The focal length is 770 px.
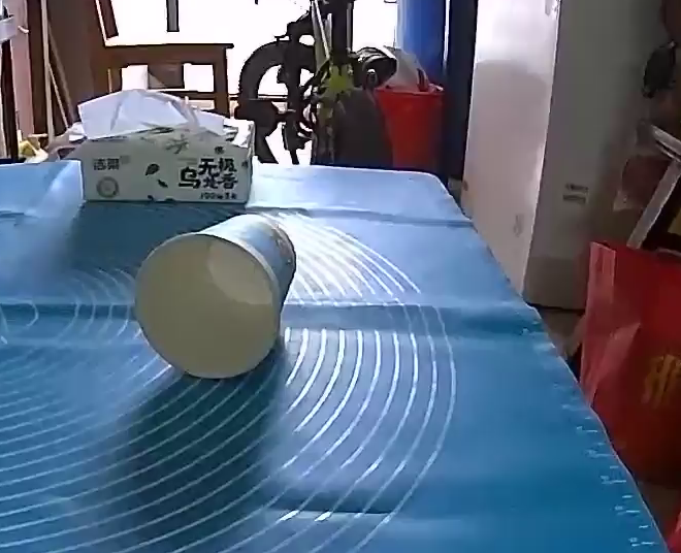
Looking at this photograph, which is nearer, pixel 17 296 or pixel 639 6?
pixel 17 296

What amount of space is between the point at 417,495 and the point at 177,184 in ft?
1.23

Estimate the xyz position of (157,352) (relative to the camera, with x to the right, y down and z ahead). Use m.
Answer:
(-0.087, 0.036, 0.358)

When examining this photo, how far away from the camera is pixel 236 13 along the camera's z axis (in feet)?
10.29

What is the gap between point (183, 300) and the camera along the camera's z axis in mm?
349

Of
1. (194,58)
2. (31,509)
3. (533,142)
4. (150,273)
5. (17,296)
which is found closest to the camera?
(31,509)

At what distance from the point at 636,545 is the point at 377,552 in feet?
0.36

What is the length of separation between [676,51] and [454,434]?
1.25 m

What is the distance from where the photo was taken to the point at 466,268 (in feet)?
1.73

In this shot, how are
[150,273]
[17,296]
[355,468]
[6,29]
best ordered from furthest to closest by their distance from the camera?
[6,29]
[17,296]
[150,273]
[355,468]

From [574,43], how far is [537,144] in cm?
23.5

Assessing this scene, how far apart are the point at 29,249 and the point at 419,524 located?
34.9cm

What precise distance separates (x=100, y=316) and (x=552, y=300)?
1352mm

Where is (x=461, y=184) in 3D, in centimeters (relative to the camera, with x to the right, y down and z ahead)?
(35.0, -26.9, 218.3)

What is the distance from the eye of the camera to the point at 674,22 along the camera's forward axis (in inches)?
48.80

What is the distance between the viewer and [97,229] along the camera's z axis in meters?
0.54

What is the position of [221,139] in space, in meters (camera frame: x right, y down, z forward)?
(-0.089, -0.107, 0.589)

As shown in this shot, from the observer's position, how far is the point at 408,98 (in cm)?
218.3

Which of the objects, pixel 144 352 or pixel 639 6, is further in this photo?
pixel 639 6

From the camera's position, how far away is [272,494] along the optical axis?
286mm

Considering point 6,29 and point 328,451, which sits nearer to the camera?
point 328,451

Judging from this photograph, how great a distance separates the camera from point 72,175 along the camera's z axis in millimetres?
664

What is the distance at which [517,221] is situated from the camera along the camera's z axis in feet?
5.51
